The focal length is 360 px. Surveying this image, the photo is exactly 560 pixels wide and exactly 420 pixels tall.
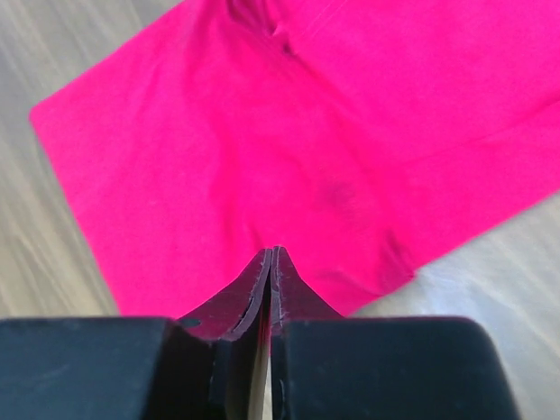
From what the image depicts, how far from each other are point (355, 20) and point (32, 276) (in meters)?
0.336

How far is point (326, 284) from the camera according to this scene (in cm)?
23.4

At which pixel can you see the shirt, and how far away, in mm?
[310,126], 248 mm

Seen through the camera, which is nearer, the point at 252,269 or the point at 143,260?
the point at 252,269

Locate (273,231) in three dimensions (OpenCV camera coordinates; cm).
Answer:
(-0.4, 1.5, 24.8)

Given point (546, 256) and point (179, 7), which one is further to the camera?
point (179, 7)

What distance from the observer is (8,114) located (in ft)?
1.074

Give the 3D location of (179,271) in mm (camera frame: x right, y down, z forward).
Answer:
(-74, 45, 261)

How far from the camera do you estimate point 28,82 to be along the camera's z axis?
324 millimetres

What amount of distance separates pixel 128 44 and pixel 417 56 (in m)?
0.222

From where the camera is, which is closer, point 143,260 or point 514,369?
point 514,369

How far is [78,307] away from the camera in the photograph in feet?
0.979

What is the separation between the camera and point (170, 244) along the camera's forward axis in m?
0.266

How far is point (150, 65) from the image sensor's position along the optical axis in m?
0.281

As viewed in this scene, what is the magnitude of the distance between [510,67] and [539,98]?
2.6 centimetres

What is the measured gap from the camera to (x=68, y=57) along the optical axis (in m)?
0.314

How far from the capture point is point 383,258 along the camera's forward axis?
22.7 cm

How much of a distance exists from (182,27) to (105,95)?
83mm
